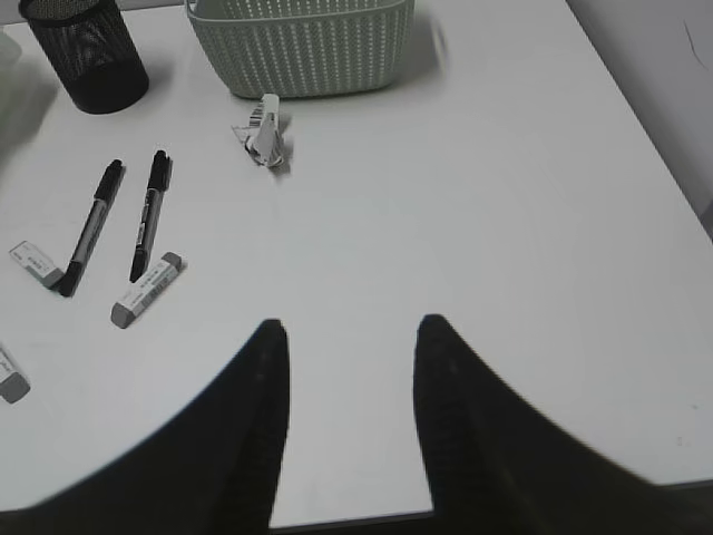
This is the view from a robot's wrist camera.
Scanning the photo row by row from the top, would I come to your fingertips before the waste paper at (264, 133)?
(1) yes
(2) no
(2) no
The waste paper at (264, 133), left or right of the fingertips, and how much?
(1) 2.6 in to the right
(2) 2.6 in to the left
(2) 2.6 in to the left
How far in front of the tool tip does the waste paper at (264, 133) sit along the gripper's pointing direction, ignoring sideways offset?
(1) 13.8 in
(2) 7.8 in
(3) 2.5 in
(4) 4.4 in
(1) 13.8 in
